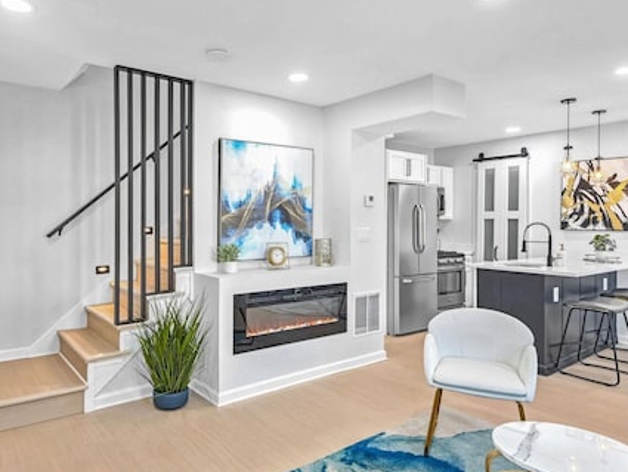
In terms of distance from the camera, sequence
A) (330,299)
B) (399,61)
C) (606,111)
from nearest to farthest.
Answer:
1. (399,61)
2. (330,299)
3. (606,111)

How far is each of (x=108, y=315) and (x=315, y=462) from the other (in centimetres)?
203

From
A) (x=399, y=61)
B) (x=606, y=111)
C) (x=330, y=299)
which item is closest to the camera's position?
(x=399, y=61)

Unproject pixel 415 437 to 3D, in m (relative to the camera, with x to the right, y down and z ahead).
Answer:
(0.61, 1.23, 3.01)

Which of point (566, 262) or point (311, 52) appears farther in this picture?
point (566, 262)

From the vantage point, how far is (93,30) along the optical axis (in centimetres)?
256

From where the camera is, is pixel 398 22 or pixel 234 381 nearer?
pixel 398 22

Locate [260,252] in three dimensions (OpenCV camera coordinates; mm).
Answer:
(-489, 141, 4099)

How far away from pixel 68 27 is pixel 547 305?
4.43 meters

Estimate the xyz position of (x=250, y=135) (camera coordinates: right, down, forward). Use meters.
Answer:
(-0.57, -0.89, 4.01)

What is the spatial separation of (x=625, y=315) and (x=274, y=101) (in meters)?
4.21

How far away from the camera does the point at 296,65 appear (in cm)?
331

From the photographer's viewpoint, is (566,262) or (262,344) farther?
(566,262)

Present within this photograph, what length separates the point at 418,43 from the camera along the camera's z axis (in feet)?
9.79

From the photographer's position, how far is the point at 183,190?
369 cm

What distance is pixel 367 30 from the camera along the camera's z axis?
8.98 ft

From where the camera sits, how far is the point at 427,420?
10.7ft

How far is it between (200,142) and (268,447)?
7.53 feet

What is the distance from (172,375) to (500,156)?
5.27 metres

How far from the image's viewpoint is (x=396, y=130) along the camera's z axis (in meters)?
4.24

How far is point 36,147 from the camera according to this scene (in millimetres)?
3674

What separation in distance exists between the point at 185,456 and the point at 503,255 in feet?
17.4

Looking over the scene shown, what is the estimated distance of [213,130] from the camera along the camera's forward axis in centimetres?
375
